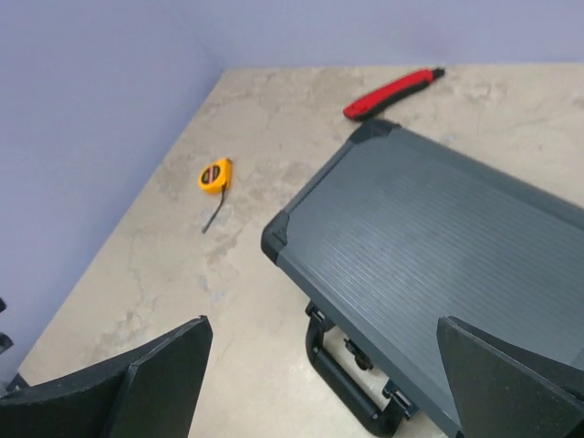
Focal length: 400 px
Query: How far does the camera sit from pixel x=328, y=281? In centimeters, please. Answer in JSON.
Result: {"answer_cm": 37.5}
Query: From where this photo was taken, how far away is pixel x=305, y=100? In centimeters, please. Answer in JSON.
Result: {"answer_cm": 70.6}
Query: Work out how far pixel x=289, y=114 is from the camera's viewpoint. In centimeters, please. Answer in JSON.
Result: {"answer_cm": 70.6}
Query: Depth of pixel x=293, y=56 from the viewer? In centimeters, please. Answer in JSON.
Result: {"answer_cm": 75.6}
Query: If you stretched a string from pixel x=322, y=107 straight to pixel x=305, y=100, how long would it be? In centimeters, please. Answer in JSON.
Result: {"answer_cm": 4.6}
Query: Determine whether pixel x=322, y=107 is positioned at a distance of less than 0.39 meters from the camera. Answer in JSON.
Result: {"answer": false}
